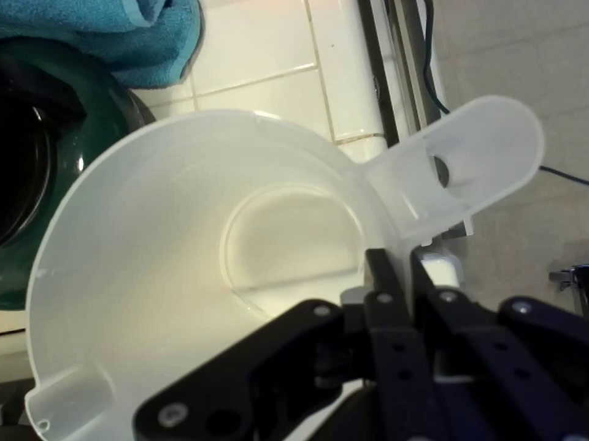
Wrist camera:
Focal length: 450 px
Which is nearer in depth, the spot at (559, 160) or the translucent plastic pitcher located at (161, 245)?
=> The translucent plastic pitcher located at (161, 245)
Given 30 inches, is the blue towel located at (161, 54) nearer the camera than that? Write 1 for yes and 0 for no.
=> 1
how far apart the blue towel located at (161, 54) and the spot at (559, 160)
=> Around 45.8 inches
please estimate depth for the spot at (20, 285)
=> Around 13.2 inches
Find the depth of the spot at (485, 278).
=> Around 47.8 inches
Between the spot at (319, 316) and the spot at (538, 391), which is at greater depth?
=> The spot at (319, 316)
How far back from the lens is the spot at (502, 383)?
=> Around 3.3 inches
